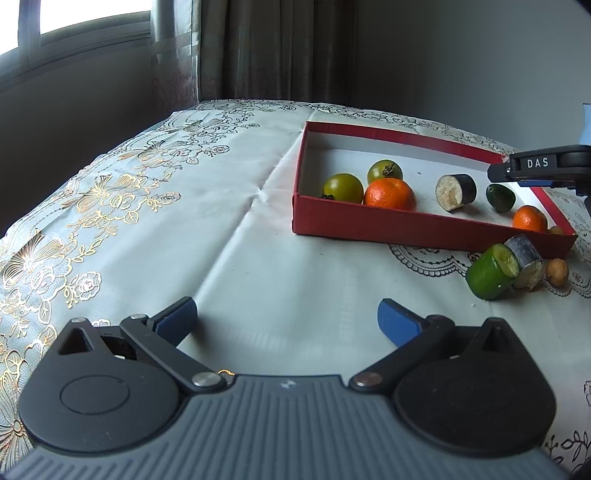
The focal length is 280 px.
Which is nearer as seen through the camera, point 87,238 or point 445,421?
point 445,421

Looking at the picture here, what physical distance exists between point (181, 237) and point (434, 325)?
18.1 cm

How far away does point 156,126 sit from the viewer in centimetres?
45.1

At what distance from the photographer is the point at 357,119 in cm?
47.6

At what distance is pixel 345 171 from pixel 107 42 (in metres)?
0.712

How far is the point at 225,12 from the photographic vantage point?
52.4 cm

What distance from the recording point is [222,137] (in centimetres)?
37.3

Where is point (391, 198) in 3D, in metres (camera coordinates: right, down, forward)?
(0.077, -0.027, 0.193)

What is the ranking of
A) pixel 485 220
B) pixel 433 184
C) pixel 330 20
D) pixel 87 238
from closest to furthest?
pixel 87 238, pixel 485 220, pixel 433 184, pixel 330 20

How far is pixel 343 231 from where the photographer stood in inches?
7.78

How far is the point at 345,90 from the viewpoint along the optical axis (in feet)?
3.825

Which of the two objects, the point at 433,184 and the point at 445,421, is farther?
the point at 433,184

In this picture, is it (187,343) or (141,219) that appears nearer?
(187,343)

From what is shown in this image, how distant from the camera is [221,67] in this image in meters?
0.606

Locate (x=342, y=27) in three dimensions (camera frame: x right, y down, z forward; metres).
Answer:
(0.248, -0.932, 0.962)

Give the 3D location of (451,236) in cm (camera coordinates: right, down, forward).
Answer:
(12.7, 0.2, 18.6)

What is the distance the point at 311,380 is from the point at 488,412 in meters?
0.045

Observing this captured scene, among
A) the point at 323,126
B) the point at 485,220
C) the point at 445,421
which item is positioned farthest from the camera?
the point at 323,126

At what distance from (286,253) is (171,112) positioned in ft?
2.135

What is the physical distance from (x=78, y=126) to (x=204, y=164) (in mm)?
531

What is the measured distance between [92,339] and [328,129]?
32.6 centimetres

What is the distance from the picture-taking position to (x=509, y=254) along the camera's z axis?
15.1 centimetres

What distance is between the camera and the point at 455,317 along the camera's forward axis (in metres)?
0.147
